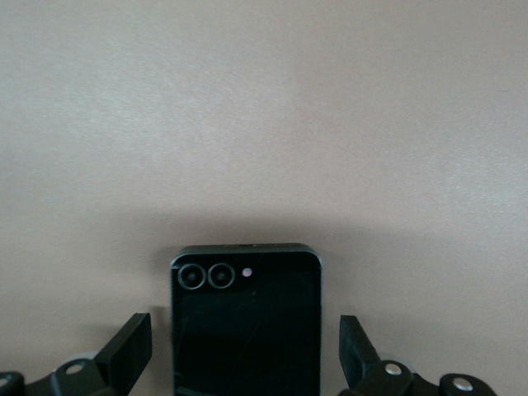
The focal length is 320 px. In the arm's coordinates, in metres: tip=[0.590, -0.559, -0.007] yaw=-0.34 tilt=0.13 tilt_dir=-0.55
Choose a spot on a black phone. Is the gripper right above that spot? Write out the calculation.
Black phone: at (246, 300)
Where the gripper would land: (246, 322)
Offset right in the image ≈ -0.001 m
Offset up in the image ≈ 0.021 m
Image right, in the arm's axes = (cos(yaw), sin(yaw)) = (cos(-0.34), sin(-0.34)) = (0.943, -0.333)
Image up, in the arm's axes = (-sin(yaw), cos(yaw)) = (0.333, 0.943)
Move = offset right · image right + offset up · image up = -0.001 · (0.943, -0.333) + 0.021 · (0.333, 0.943) = (0.006, 0.020) m
Goal = tip + move = (0.590, -0.559) + (0.006, 0.020) = (0.596, -0.539) m
Length of the move = √(0.006² + 0.020²) = 0.021 m
Lined up (within 0.02 m)? 0.021 ≥ 0.02, so no
